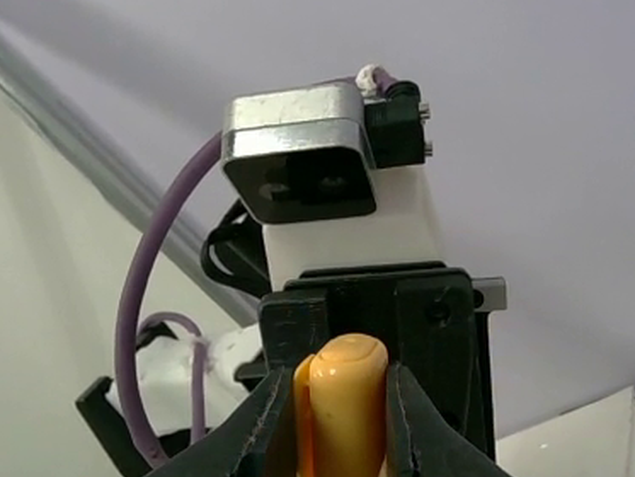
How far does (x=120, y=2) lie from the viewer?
26.83 inches

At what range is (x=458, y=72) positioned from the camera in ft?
1.87

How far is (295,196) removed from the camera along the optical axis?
20.9 cm

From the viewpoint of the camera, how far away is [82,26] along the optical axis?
718 mm

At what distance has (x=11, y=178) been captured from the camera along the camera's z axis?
86.0 centimetres

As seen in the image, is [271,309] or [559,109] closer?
[271,309]

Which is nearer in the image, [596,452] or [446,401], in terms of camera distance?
[446,401]

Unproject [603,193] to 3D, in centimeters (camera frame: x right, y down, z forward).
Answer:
(24.7, -3.9, 56.8)

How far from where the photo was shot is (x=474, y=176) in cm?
61.6

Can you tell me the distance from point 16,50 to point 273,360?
697 mm

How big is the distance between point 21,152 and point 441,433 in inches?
32.61

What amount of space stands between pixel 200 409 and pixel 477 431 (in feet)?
0.82

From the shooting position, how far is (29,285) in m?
0.96

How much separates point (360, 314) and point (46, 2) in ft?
2.12

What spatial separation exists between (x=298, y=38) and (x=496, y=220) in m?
0.24

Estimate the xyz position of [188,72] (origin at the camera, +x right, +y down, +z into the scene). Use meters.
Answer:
(-0.127, -0.163, 0.691)

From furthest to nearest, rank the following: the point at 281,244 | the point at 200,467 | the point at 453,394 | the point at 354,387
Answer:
the point at 281,244 > the point at 453,394 > the point at 354,387 > the point at 200,467

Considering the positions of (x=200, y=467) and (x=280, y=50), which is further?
(x=280, y=50)

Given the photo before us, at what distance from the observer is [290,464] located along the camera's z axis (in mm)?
128

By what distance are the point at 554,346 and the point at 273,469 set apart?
62.6cm

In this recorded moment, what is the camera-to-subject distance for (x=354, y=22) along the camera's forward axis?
587 mm

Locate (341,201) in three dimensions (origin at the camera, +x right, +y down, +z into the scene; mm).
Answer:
(8, -11, 208)

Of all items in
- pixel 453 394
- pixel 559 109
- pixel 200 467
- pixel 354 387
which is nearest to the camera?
pixel 200 467
